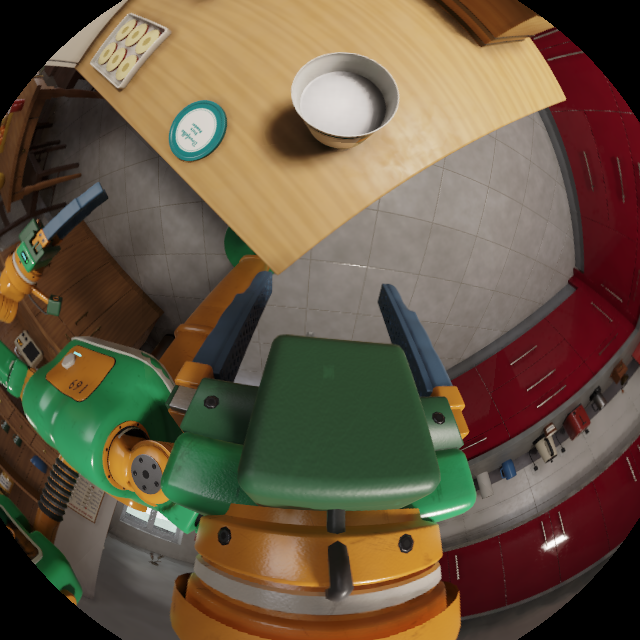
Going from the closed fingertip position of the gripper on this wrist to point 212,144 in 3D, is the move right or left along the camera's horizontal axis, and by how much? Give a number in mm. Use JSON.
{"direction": "left", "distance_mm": 171}

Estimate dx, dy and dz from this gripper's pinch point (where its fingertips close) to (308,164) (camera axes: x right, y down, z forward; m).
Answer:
(-0.022, -0.204, 0.112)

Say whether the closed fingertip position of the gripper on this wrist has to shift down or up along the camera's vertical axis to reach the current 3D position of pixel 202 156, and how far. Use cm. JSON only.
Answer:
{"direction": "up", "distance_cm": 23.2}

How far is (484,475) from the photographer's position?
1216 millimetres

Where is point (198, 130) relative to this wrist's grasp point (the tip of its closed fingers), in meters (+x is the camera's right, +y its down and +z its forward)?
(-0.196, -0.273, 0.063)

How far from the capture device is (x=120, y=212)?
106.5cm

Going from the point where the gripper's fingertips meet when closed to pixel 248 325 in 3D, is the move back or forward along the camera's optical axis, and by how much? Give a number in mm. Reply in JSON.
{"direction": "back", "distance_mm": 53}

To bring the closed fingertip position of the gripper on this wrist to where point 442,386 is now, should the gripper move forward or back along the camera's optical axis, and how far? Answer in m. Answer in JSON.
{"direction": "back", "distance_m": 0.087}

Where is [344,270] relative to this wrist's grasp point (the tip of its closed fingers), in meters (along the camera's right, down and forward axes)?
(0.141, -0.271, 1.159)

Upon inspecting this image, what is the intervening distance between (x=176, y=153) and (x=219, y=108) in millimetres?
102

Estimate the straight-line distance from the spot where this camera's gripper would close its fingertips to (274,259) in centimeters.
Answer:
23.0

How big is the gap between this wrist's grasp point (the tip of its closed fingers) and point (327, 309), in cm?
131.9

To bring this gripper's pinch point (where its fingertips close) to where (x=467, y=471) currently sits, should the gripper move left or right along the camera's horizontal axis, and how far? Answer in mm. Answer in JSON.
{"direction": "right", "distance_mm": 35}

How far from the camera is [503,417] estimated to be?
111.2 cm

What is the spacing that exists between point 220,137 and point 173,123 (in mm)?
104

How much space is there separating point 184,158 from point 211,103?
10.2 centimetres

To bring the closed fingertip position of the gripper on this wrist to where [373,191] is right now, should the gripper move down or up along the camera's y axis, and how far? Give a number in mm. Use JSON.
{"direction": "up", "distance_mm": 169}

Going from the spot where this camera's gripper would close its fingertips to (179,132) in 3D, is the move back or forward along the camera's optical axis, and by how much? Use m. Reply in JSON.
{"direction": "forward", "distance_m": 0.060}

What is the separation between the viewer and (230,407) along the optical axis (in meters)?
0.056

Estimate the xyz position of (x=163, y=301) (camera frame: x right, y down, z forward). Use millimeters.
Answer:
(-1236, -146, 1491)
